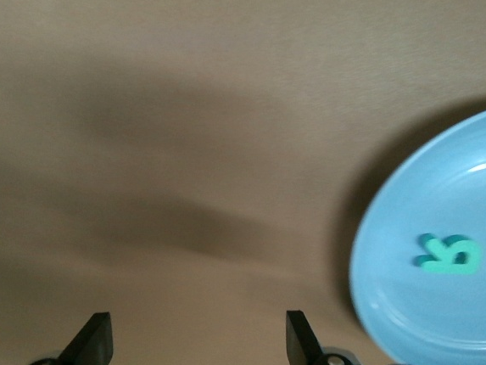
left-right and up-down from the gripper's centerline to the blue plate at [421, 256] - right by 14.5 centimetres; up by 1.5 centimetres
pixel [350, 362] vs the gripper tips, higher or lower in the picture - lower
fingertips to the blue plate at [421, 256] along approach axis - 5.3 centimetres
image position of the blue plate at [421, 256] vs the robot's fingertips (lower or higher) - higher
